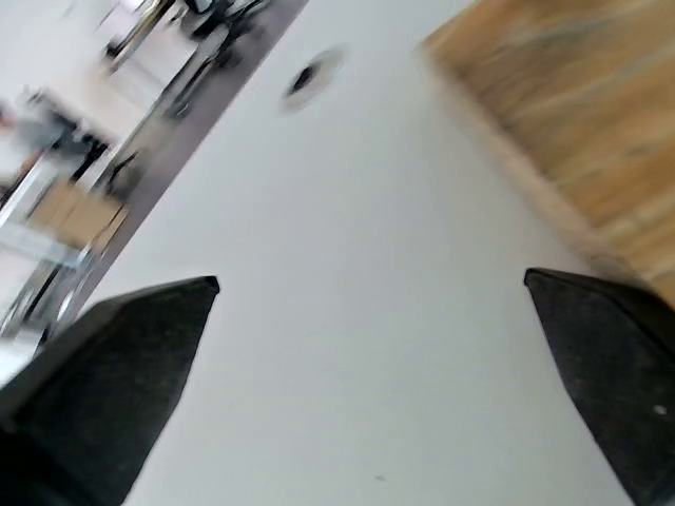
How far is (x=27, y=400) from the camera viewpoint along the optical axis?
43mm

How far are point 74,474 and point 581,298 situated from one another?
99mm

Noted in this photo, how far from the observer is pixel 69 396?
0.049 m

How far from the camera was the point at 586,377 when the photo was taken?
71 millimetres

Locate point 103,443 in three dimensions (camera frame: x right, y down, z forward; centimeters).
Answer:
(-4.3, 3.0, 5.4)

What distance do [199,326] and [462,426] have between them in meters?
0.083

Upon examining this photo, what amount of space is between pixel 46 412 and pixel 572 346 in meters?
0.100

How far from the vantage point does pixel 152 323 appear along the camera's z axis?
6.8 cm

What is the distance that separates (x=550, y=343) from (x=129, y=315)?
9.9cm

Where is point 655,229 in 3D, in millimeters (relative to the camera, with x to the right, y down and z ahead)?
(74, -10, 78)

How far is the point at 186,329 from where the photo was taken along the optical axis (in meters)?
0.081

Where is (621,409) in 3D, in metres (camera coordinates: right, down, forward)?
(0.052, 0.028, 0.062)

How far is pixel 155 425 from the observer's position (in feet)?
0.223

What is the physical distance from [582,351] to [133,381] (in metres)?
0.095

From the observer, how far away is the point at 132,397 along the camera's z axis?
0.062 metres

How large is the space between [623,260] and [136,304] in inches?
4.47

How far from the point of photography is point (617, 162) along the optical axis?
89 millimetres

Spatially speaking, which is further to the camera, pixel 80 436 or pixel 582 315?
pixel 582 315

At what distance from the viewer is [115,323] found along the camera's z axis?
59mm
